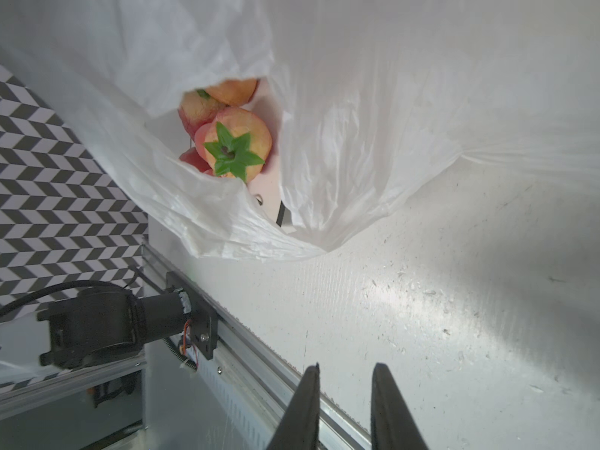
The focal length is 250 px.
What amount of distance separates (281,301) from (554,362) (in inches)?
7.86

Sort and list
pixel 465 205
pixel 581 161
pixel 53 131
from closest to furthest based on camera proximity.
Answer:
pixel 581 161
pixel 465 205
pixel 53 131

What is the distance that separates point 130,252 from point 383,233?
648 millimetres

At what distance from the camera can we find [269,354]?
0.890 ft

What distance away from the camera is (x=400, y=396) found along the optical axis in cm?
6.8

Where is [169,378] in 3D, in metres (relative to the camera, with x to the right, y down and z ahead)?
(-0.252, 0.283, 0.525)

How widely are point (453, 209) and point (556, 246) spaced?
0.143ft

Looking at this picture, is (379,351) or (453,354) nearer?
(453,354)

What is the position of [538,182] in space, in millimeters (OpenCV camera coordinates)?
(103, -17, 98)

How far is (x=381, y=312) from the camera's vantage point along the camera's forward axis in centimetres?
16.4

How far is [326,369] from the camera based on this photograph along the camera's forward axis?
20.8 cm

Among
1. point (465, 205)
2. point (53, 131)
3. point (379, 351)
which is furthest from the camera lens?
point (53, 131)

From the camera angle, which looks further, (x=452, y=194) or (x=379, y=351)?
(x=379, y=351)

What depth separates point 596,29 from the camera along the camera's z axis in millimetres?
82

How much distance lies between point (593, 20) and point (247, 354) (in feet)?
1.16

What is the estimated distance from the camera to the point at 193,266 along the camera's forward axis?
401 millimetres

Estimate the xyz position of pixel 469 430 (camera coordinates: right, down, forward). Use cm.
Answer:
(9.3, 10.6, 12.6)

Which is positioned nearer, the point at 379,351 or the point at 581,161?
the point at 581,161

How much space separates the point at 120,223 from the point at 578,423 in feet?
2.39

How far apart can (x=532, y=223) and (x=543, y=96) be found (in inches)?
1.96

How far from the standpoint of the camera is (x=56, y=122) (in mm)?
522

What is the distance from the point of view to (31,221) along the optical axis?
1.724 ft

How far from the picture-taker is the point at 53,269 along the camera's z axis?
55.5 cm
